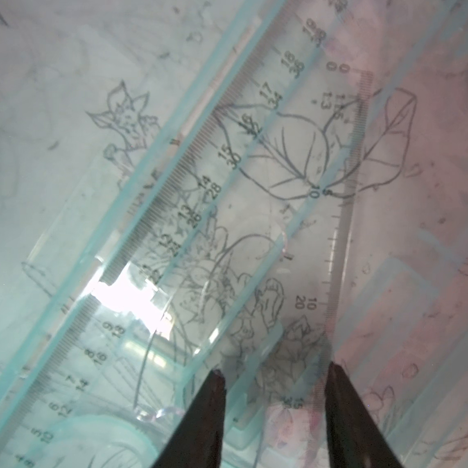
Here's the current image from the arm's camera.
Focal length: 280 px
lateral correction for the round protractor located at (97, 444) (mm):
left: 64
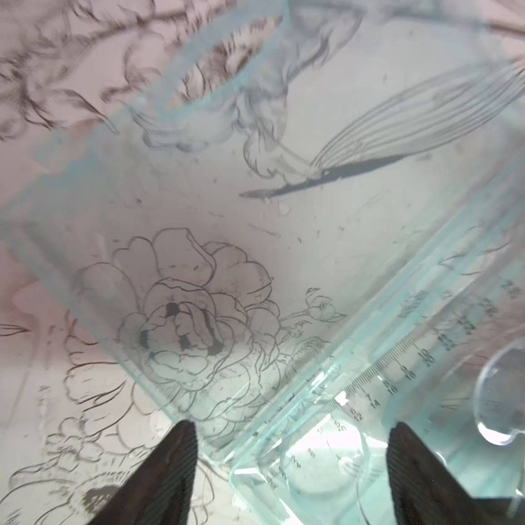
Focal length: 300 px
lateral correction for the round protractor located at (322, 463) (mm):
right: 15
